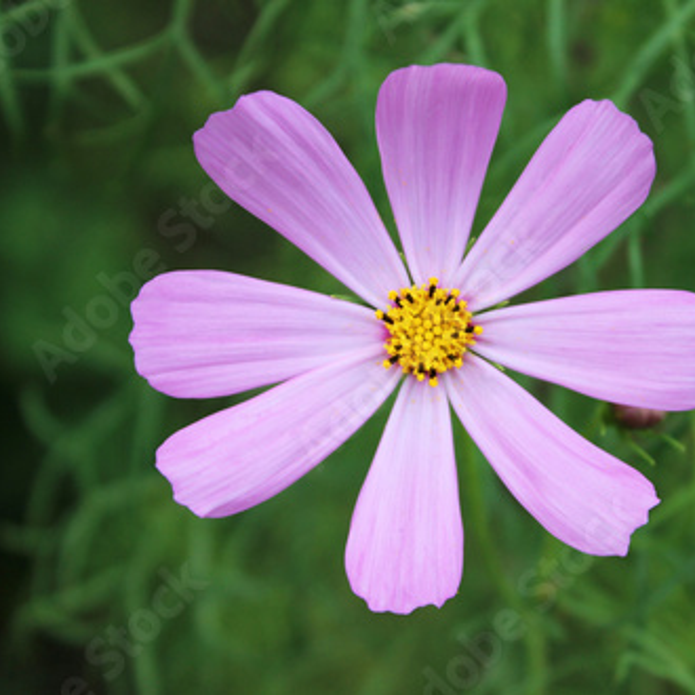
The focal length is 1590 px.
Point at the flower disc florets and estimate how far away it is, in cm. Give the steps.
Pixel: (426, 329)
Edge pixels: (430, 279), (430, 384)
Apparent size = 384 - 279 = 105 px
True size ≈ 1.4 cm
Depth = focal length * true size / apparent size = 1590 * 1.4 / 105 = 21.2 cm
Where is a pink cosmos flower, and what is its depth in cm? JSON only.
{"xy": [426, 327], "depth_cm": 20.4}
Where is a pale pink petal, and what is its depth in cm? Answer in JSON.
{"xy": [620, 346], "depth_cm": 19.5}
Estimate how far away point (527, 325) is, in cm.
20.3
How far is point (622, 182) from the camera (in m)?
0.189
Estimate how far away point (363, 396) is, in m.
0.202
